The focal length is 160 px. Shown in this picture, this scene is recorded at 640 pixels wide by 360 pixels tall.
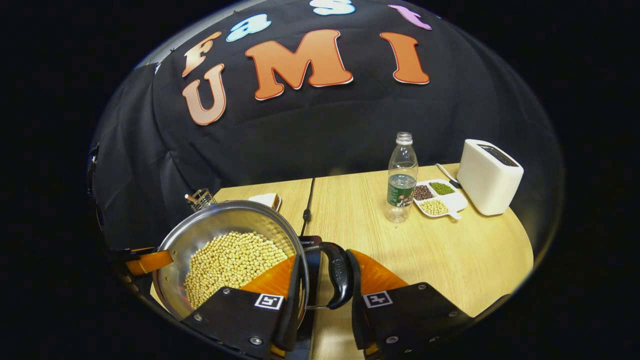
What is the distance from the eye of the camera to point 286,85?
492 millimetres

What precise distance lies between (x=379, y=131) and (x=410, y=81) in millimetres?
297

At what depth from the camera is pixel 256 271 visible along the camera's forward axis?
7.39 inches

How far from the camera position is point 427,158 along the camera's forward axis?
0.619m

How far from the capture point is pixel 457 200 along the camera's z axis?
1.089 feet

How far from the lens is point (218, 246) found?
0.222 m

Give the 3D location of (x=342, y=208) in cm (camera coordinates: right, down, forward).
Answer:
(6.7, 8.1, 46.9)

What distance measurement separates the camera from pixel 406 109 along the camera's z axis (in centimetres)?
51.4

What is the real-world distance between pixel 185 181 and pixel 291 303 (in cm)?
100.8

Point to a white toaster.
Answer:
[490, 176]

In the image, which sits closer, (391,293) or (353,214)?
(391,293)

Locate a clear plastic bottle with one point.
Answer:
(401, 177)

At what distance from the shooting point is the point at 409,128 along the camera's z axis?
1.830 ft

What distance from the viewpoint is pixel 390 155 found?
64.2 centimetres

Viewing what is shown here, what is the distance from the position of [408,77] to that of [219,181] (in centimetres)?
110.3

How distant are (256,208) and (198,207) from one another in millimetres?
445

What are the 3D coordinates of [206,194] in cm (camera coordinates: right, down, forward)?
(-41.9, 4.3, 47.9)

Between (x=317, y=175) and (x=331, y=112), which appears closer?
(x=331, y=112)

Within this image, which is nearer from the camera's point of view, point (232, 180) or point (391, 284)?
point (391, 284)
